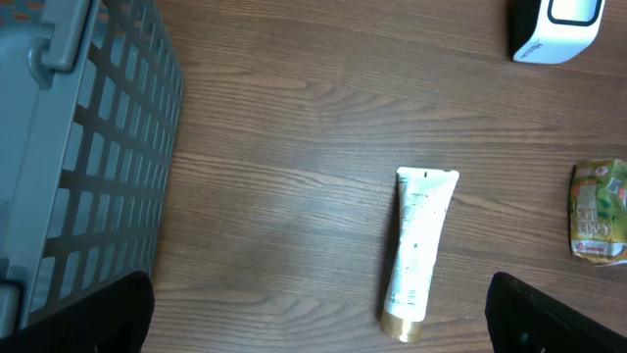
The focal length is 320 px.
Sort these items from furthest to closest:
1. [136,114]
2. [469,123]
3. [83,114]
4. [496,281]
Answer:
[469,123], [136,114], [83,114], [496,281]

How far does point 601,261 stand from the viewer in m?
0.417

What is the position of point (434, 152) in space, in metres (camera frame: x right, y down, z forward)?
(0.167, -0.035, 0.443)

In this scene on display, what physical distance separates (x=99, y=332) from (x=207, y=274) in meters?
0.340

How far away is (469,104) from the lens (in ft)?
1.500

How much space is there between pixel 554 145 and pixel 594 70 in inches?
5.62

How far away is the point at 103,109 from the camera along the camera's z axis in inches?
7.70

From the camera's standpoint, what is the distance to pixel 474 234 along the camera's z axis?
436mm

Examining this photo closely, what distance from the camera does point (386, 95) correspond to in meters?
0.444

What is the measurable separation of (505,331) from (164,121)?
13.10 inches

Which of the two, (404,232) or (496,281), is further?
(404,232)

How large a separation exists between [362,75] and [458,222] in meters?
0.242

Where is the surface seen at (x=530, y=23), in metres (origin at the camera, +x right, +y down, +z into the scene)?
(0.295, -0.211, 0.431)

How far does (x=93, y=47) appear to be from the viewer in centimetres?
17.3

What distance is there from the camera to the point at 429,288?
42.0cm

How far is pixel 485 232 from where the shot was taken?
43.8cm

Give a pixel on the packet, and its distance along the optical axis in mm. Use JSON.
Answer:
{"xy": [599, 212], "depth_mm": 414}

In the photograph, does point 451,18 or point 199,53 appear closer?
point 199,53
